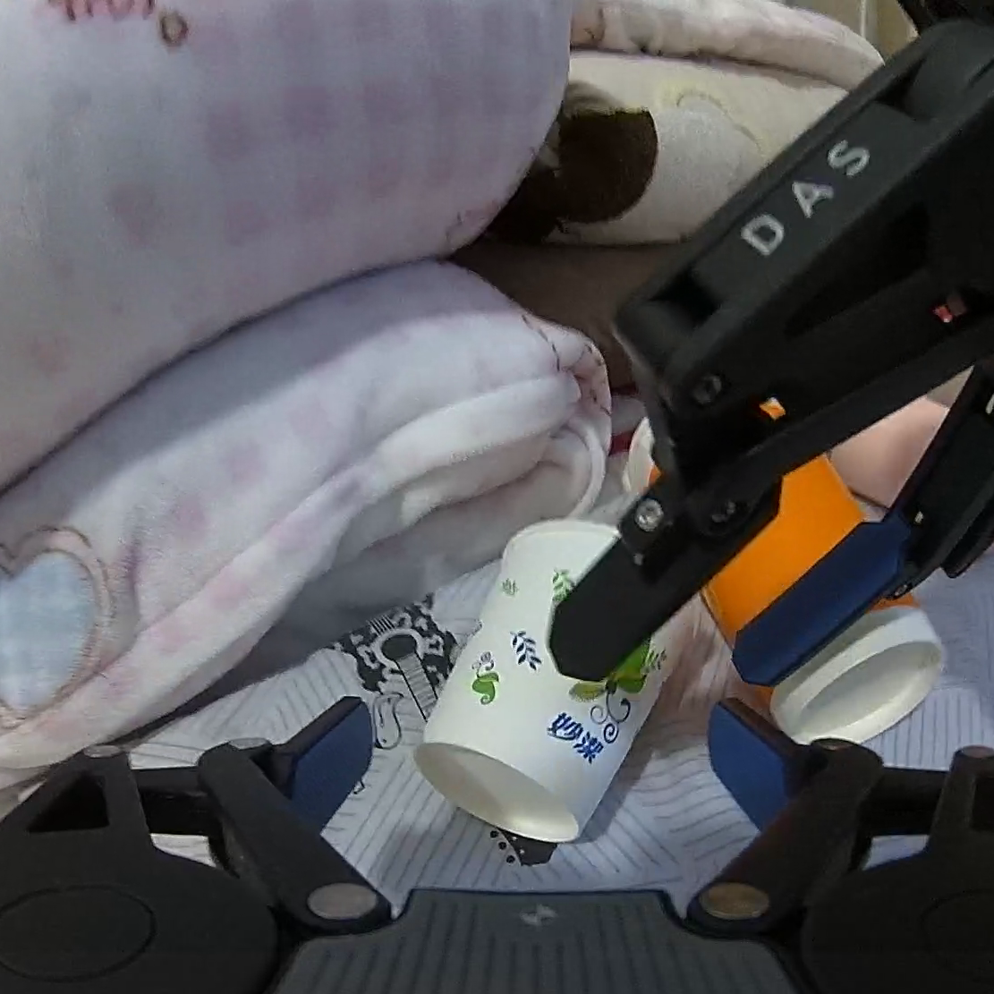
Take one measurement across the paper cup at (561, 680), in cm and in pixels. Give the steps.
Real size ≈ 5.3 cm
Edges: (470, 639), (644, 719)
Size in the image = √((644 - 470)² + (719 - 639)²) = 192 px
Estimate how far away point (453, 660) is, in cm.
24.0
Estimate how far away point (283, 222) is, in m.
0.181
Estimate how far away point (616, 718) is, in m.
0.172
